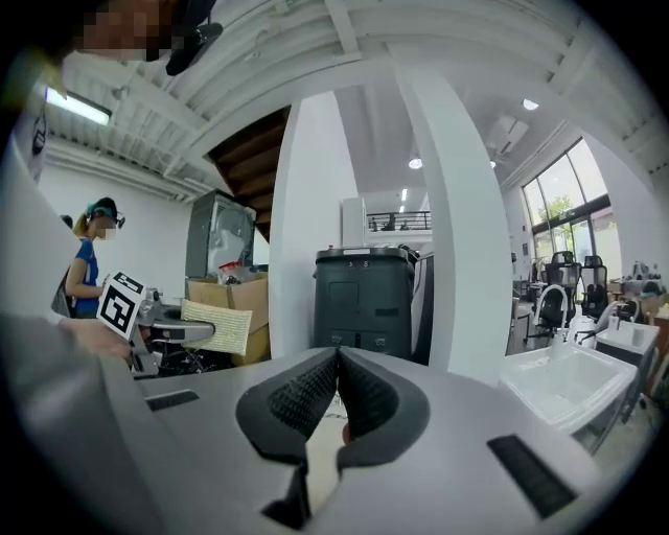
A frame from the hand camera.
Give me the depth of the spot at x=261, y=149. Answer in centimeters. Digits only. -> 158.6
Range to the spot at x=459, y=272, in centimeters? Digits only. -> 40.6
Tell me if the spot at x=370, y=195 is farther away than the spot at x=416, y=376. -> yes
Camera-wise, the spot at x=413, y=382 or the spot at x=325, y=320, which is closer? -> spot at x=413, y=382
